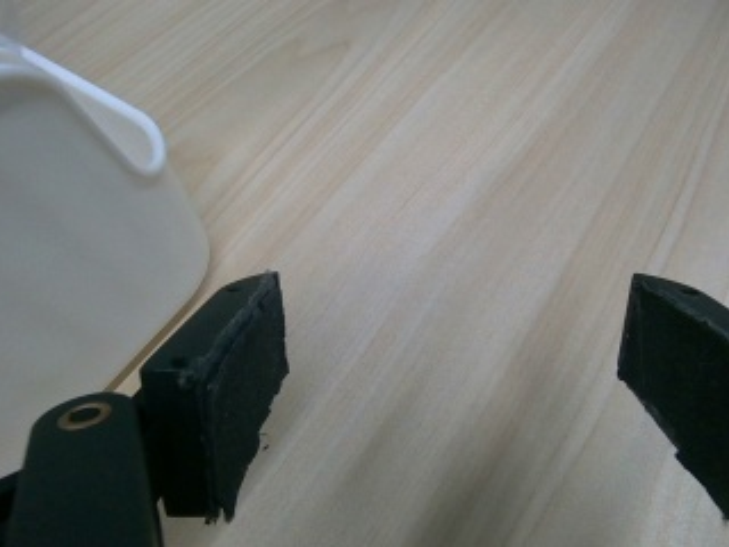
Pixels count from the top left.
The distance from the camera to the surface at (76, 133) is 100 millimeters.
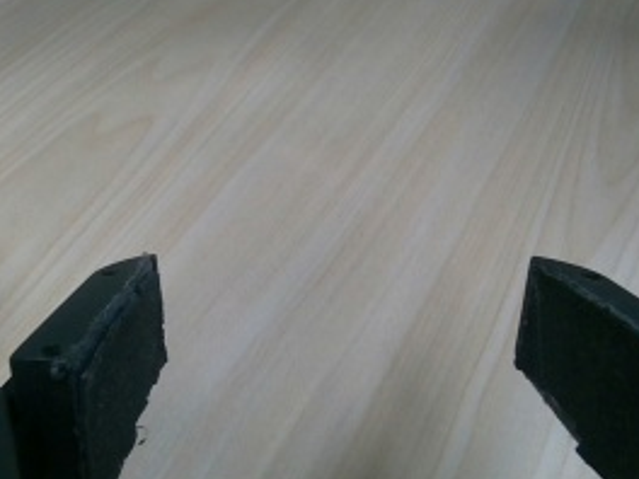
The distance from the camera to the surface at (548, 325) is 91 millimeters.
